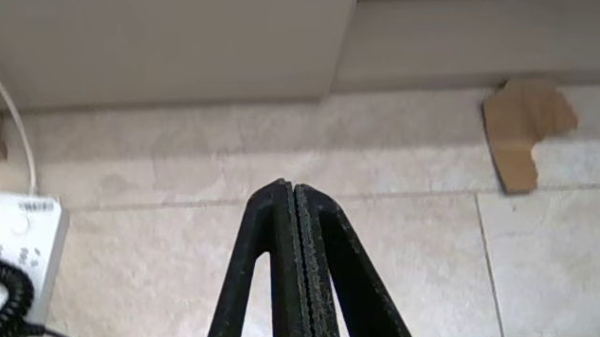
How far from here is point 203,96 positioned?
0.76m

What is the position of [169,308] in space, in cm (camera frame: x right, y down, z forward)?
(-15.0, 15.8, 67.9)

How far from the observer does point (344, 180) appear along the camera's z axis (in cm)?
76.7

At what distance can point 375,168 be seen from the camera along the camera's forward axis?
2.553ft

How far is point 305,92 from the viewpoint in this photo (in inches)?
30.37

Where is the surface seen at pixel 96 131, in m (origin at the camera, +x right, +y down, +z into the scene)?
(-0.257, -0.047, 0.761)

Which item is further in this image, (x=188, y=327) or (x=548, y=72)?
(x=548, y=72)

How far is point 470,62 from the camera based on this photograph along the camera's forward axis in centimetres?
80.9

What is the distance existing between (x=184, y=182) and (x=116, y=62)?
0.16 metres

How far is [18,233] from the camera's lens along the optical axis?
26.05 inches

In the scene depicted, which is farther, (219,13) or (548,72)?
(548,72)

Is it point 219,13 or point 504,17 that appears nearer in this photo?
point 219,13

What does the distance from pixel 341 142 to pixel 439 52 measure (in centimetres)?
16.6

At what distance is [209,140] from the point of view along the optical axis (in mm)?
771

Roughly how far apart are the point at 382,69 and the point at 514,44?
0.570 feet

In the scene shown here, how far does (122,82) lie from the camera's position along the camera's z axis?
0.71 m

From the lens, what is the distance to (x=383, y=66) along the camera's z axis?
794mm

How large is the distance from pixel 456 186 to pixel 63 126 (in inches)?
19.29

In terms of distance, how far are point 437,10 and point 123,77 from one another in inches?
16.06

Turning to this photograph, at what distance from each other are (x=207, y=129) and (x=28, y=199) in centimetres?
23.0

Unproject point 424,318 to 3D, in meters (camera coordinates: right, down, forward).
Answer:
(0.137, 0.171, 0.705)
